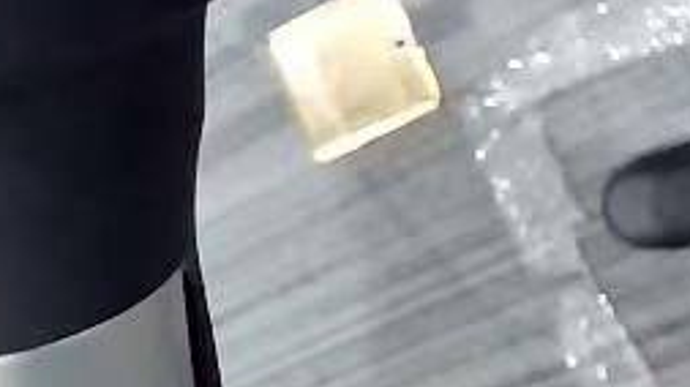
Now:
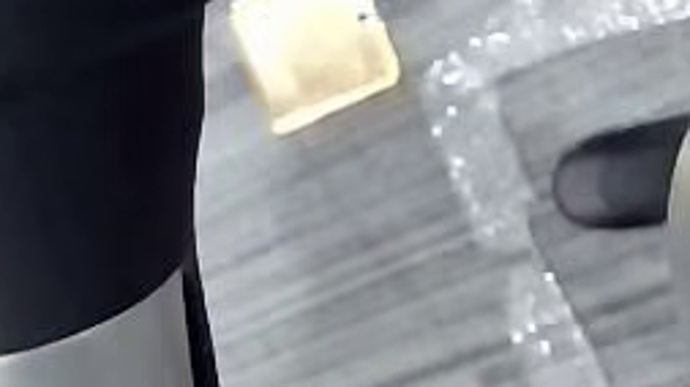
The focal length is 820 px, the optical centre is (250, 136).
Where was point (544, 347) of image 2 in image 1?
[599, 371]
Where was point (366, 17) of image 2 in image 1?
[405, 43]
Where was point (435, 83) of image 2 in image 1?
[476, 106]
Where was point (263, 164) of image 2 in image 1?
[305, 193]
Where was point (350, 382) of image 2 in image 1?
out of view
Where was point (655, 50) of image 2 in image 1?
out of view
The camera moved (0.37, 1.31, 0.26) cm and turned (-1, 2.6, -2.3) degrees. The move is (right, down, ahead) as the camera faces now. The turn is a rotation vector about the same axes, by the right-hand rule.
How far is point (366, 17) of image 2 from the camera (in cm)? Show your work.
In image 1: (405, 43)
Lens distortion: small
Without the rotation = (405, 43) rotated by (1, -2.6, 2.3) degrees = (371, 35)
Disparity in y = 35 - 17 = 18 px
Pixels from centre = 35 - 136 = -101 px
Depth = (focal length * move down - pixels from centre * move ahead) / disparity = (820 * 1.31 - (-101) * 0.26) / 18 = (1074.2 - (-26.26)) / 18 = 1100.46 / 18 = 61.1 cm
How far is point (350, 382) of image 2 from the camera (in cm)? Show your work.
In image 1: out of view, so can't triangulate
Estimated depth: about 61.5 cm
